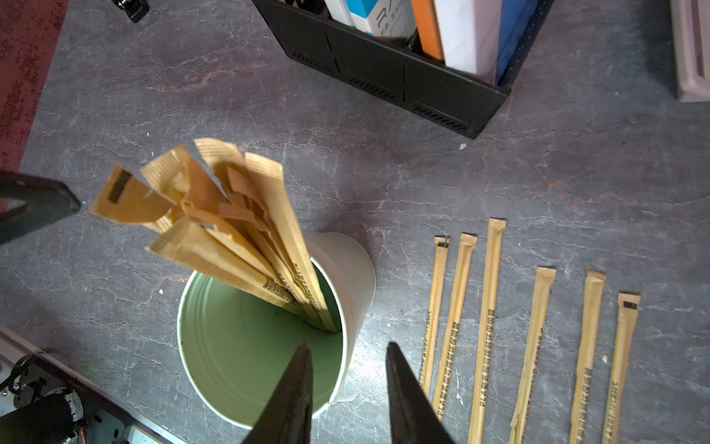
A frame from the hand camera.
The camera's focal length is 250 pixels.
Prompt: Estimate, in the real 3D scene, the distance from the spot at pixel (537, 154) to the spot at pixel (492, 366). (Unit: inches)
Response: 8.2

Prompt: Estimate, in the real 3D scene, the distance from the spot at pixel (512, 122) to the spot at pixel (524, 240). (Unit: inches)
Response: 4.6

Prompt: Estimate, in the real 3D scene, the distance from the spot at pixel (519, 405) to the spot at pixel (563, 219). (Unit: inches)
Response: 7.0

